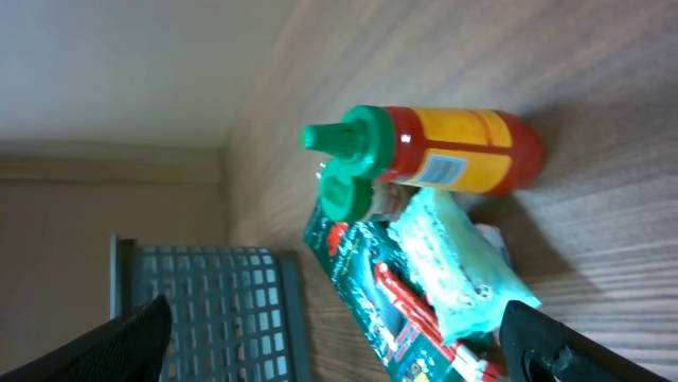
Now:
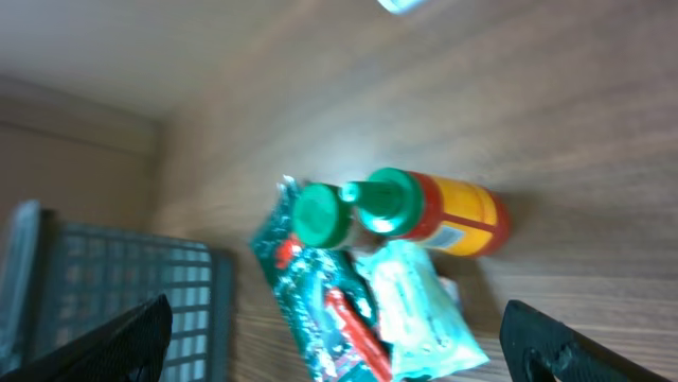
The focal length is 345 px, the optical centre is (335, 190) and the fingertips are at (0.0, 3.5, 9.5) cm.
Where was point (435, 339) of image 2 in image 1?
[473, 288]
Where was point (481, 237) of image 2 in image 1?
[494, 162]
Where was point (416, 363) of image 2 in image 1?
[462, 320]
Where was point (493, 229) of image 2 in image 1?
[508, 151]
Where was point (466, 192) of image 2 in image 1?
[460, 115]
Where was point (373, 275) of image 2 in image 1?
[400, 235]
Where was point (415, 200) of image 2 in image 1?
[383, 130]
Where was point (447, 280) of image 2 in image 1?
[486, 227]
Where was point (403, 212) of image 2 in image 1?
[372, 147]
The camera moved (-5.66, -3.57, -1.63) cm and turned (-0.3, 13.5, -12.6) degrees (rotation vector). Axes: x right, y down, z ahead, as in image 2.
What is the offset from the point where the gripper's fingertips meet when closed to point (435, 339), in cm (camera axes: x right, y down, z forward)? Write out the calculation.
Match in image 1: (473, 288)
Lens distortion: small
Without the rotation = (473, 288) rotated by (0.3, -13.5, 12.6) degrees = (363, 298)
Parallax in x = 363 - 435 = -72 px
Pixels from centre = 363 - 335 = 28 px
Depth = (focal length × move right - pixels from centre × move ahead) / parallax = (345 × (-5.66) - 28 × (-1.63)) / (-72) = (-1952.7 - (-45.64)) / (-72) = -1907.06 / (-72) = 26.5 cm
Right of the camera = (x - centre x) × depth / focal length = (435 - 335) × 26.5 / 345 = 7.7 cm
Down from the camera = (y - centre y) × depth / focal length = (339 - 190) × 26.5 / 345 = 11.4 cm
Offset = (right, down, depth) - fingertips = (7.7, 11.4, 26.5) - (0.0, 3.5, 9.5) = (7.7, 7.9, 17.0) cm
Would the fingertips close on that exact spot? no
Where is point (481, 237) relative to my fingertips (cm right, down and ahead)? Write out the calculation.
Match in image 1: (494, 162)
Lens distortion: small
Without the rotation = (494, 162) rotated by (0.3, -13.5, 12.6) degrees = (406, 187)
Parallax in x = 406 - 481 = -75 px
Pixels from centre = 406 - 335 = 71 px
Depth = (focal length × move right - pixels from centre × move ahead) / parallax = (345 × (-5.66) - 71 × (-1.63)) / (-75) = (-1952.7 - (-115.73)) / (-75) = -1836.97 / (-75) = 24.5 cm
Right of the camera = (x - centre x) × depth / focal length = (481 - 335) × 24.5 / 345 = 10.4 cm
Down from the camera = (y - centre y) × depth / focal length = (237 - 190) × 24.5 / 345 = 3.3 cm
Offset = (right, down, depth) - fingertips = (10.4, 3.3, 24.5) - (0.0, 3.5, 9.5) = (10.4, -0.2, 15.0) cm
Would the fingertips close on that exact spot? no
